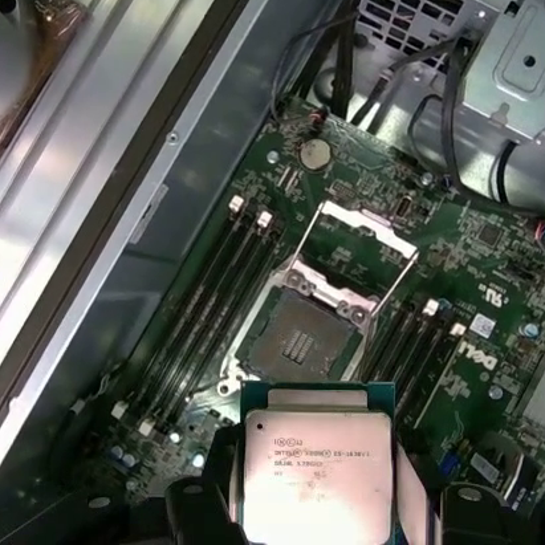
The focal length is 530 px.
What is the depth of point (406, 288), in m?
0.334
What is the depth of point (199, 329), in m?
0.336
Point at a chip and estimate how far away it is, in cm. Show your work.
Pixel: (301, 342)
Endpoints: (265, 325), (333, 366)
Span in pixels = √((333 − 265)² + (366 − 325)²) = 79 px
Real span ≈ 5.0 cm
Distance from the camera = focal length × real span / span in pixels = 530 × 5.0 / 79 = 33.5 cm
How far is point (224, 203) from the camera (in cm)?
34.4
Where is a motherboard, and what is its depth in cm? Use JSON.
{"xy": [337, 265], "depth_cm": 33.8}
